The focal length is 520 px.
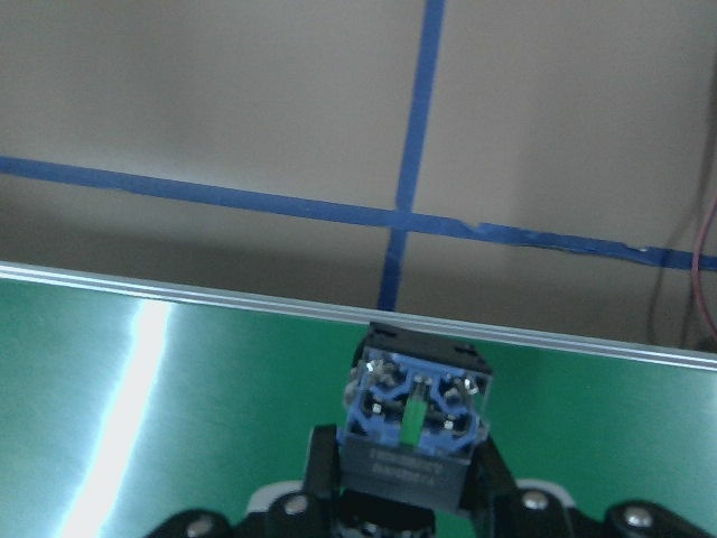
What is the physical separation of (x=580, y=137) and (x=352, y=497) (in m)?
0.22

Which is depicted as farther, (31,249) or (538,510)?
(31,249)

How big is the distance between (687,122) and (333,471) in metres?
0.26

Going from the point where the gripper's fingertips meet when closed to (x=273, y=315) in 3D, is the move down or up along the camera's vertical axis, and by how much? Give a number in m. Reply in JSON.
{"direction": "up", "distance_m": 0.038}

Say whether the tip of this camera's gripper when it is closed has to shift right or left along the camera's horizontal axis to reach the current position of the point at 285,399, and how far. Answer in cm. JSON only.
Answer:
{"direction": "left", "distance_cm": 4.5}

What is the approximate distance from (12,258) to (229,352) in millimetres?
163

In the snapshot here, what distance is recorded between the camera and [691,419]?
22.0cm

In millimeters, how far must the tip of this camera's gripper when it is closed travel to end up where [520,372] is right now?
83

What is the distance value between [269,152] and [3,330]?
0.15m

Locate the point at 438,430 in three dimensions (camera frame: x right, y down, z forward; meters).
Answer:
(0.020, 0.042, 0.136)

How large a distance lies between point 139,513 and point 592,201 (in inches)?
10.67

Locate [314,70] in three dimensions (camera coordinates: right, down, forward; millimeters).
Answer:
(-24, -105, 274)

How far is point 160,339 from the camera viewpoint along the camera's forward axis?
8.80 inches

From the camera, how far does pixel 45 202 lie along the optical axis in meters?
0.29

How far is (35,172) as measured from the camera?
0.942 ft

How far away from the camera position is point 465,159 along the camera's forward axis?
0.910 feet

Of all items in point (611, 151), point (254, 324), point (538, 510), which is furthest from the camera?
point (611, 151)

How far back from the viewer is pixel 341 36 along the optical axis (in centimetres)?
27.1

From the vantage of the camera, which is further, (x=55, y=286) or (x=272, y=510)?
(x=55, y=286)

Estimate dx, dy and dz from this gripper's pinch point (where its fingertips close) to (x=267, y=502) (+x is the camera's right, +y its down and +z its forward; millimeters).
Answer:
(-42, 18, 8)

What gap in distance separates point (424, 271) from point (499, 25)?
0.436 feet

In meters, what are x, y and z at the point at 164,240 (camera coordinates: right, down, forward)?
(-0.109, -0.016, 0.290)

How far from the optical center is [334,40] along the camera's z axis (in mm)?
271

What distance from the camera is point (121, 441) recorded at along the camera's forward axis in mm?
231

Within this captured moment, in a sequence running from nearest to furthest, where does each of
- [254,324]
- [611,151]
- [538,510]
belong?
[538,510], [254,324], [611,151]

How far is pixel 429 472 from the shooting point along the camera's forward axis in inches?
5.26

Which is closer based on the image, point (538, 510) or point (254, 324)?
point (538, 510)
